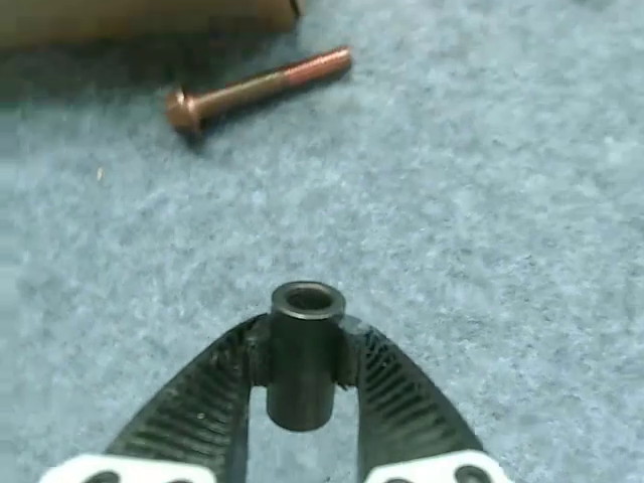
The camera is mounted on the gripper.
depth from camera for the spot at x=73, y=301 Answer: ~195 millimetres
depth from camera for the spot at x=143, y=293 Answer: ~192 millimetres
depth from camera for the spot at x=247, y=326 Answer: ~118 millimetres
depth from camera for the spot at x=148, y=122 Answer: ~191 millimetres
depth from camera for the spot at x=271, y=358 Answer: ~115 millimetres
